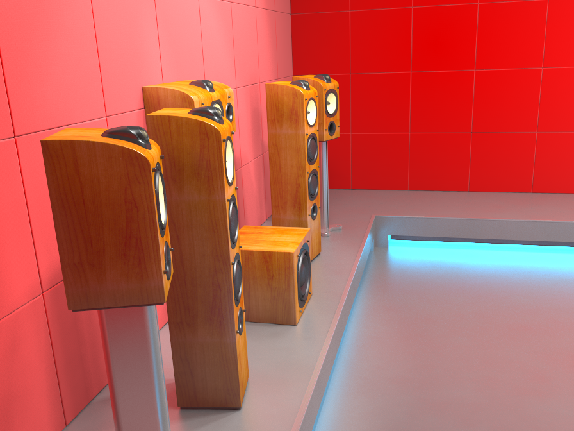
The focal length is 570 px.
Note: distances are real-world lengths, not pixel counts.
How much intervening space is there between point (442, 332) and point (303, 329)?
872mm

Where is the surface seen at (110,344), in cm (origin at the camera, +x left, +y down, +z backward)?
(45, 33, -146)

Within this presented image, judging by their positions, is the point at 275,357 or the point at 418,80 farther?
the point at 418,80

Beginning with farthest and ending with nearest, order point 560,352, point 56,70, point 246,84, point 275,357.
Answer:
point 246,84, point 560,352, point 275,357, point 56,70

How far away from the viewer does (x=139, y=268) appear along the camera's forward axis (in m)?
1.33

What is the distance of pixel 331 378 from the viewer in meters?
2.63

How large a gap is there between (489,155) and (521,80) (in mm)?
631

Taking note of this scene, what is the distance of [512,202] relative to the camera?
4.45m

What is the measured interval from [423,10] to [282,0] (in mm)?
1121

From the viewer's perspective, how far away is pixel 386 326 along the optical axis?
10.2 feet

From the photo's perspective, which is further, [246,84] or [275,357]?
[246,84]

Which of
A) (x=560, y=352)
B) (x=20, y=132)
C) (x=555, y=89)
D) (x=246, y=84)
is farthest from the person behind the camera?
(x=555, y=89)

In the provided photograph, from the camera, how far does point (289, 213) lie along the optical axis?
331 centimetres

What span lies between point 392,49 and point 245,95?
5.22ft

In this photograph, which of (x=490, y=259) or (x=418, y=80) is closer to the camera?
(x=490, y=259)

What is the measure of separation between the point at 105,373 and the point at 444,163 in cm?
349

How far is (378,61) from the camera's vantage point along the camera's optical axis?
15.5 feet

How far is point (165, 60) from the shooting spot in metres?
2.59

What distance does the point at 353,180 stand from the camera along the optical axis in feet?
16.6

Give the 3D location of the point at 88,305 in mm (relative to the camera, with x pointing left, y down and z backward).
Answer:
(471, 214, -1346)

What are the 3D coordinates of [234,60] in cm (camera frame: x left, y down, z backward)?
(32, -95, -349)

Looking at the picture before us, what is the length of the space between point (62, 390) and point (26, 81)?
40.2 inches

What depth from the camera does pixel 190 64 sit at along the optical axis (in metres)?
2.86
